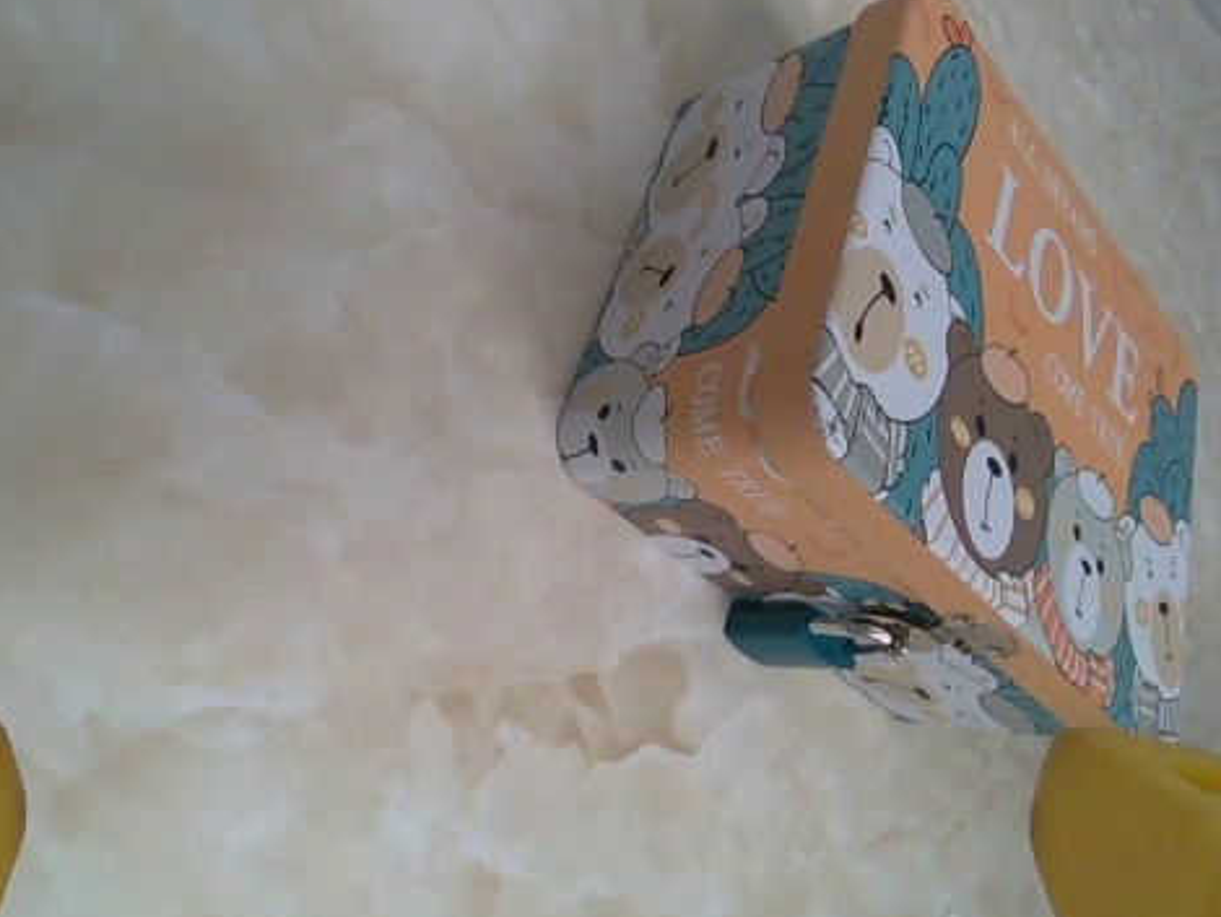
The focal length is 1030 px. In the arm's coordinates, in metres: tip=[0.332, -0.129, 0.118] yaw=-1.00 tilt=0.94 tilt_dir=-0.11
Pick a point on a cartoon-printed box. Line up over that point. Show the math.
Cartoon-printed box: pixel (884, 388)
Going straight down, the gripper lands at: (115, 709)
Error right in the image ≈ 0.114 m
Error up in the image ≈ 0.060 m
Image right, in the arm's axes = (cos(yaw), sin(yaw)) = (cos(-1.00), sin(-1.00)) = (0.540, -0.841)
Image up, in the arm's axes = (-sin(yaw), cos(yaw)) = (0.841, 0.540)
Move = error right × image right + error up × image up = 0.114 × (0.540, -0.841) + 0.060 × (0.841, 0.540) = (0.112, -0.063) m
Goal = tip + move = (0.332, -0.129) + (0.112, -0.063) = (0.444, -0.192) m
Distance to move = √(0.112² + (-0.063)²) = 0.129 m
Lined up already (within 0.02 m)? 0.129 ≥ 0.02, so no
